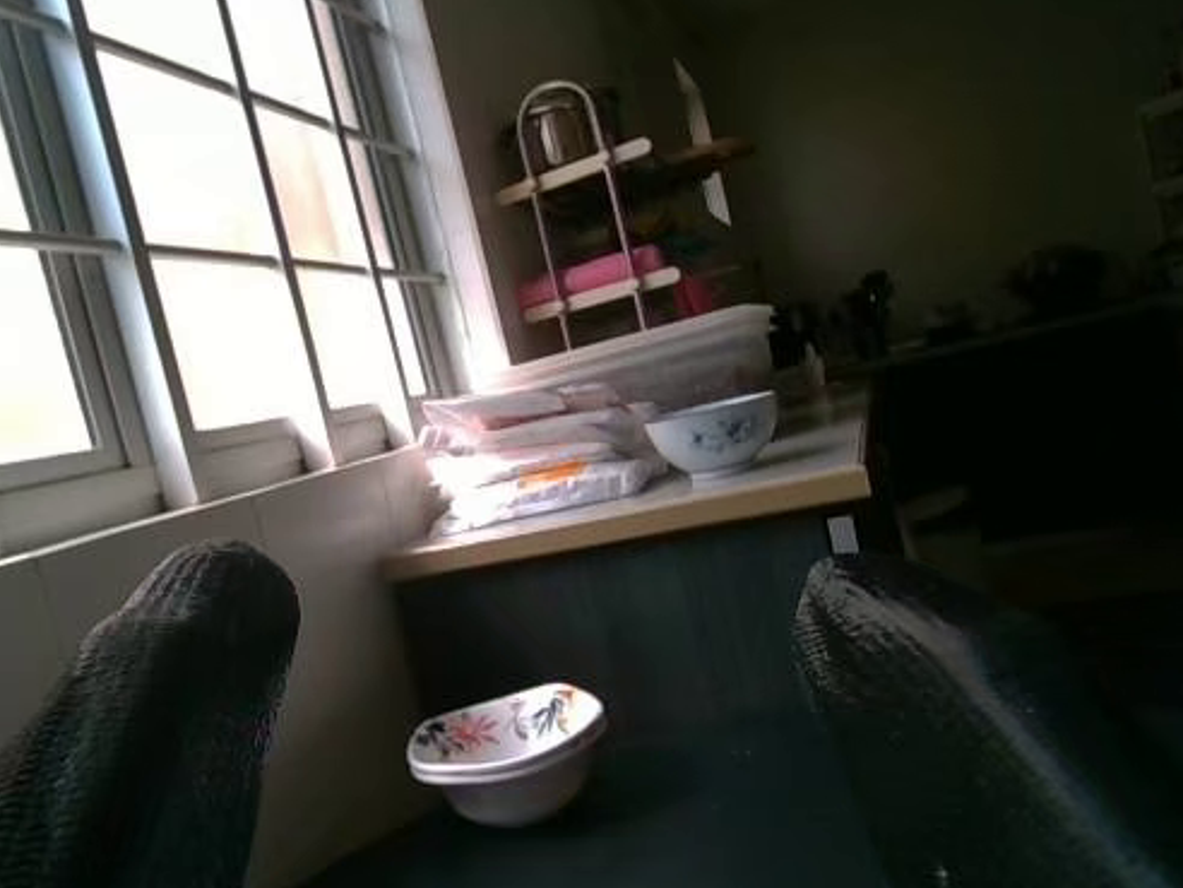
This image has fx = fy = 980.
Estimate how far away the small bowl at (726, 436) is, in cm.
81.0
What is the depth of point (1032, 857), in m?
0.06
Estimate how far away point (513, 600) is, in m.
0.82
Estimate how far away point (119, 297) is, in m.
0.73
